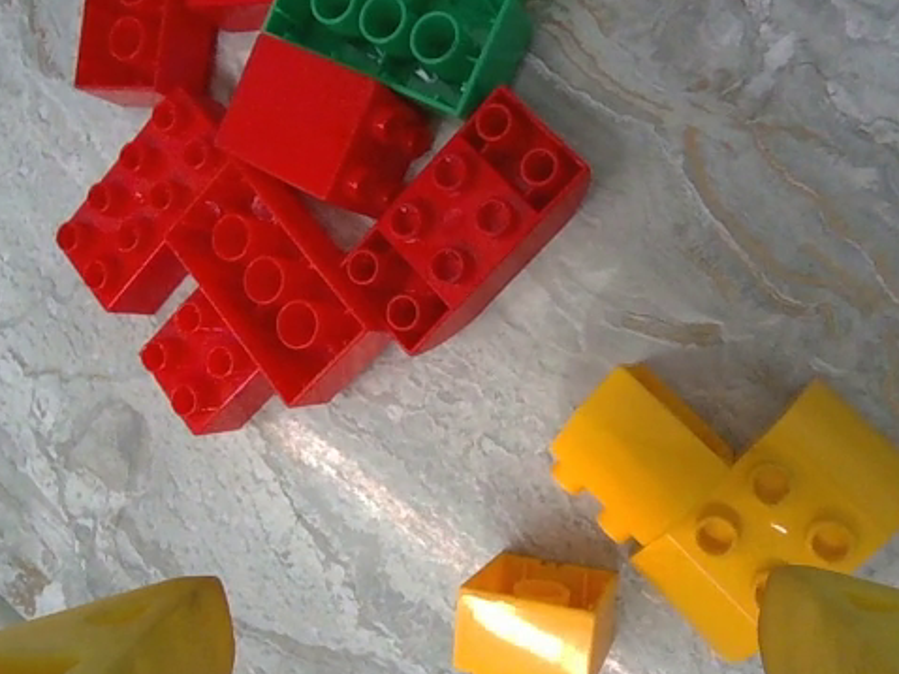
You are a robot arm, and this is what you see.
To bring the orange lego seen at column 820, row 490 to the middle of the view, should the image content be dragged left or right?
Left.

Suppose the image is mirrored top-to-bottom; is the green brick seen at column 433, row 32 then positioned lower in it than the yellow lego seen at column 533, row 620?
Yes.

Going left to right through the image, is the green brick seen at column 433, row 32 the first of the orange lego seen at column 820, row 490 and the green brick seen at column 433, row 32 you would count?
Yes.

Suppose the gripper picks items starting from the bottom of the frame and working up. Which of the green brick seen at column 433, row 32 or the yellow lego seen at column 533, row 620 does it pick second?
The green brick.

